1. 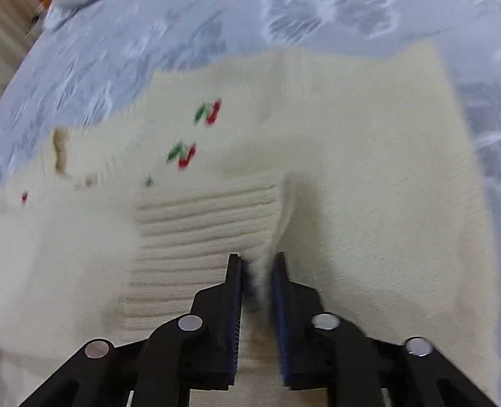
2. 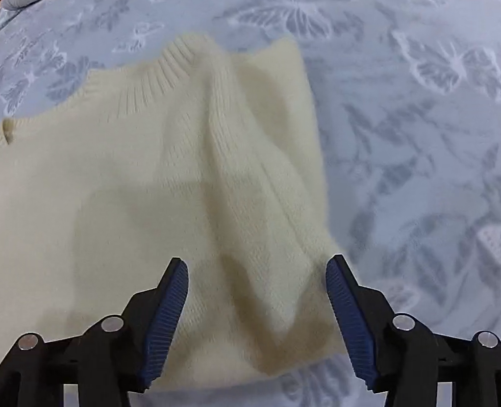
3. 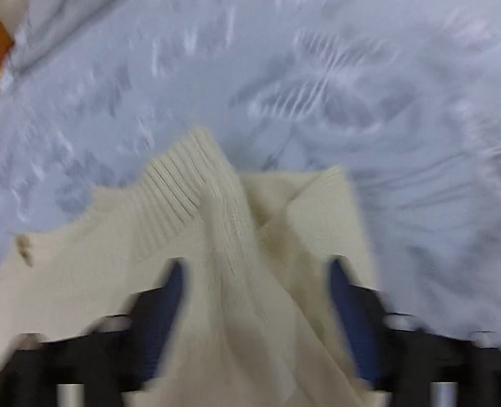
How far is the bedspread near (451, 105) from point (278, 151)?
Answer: ~0.140 metres
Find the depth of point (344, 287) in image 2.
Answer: ~0.096 metres
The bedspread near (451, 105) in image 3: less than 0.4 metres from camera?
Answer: Yes
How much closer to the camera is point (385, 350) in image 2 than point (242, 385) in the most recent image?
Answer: 0.068 metres
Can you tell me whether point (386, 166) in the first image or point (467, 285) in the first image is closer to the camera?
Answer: Point (467, 285) in the first image
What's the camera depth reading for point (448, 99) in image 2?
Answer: ~0.190 metres
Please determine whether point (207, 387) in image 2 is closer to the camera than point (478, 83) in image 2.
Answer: Yes
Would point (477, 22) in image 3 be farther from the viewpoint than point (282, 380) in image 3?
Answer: Yes
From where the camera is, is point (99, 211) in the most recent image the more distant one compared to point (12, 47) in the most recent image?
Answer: No
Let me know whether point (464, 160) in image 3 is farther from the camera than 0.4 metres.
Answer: No
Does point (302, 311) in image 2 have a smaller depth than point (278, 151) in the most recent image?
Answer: Yes
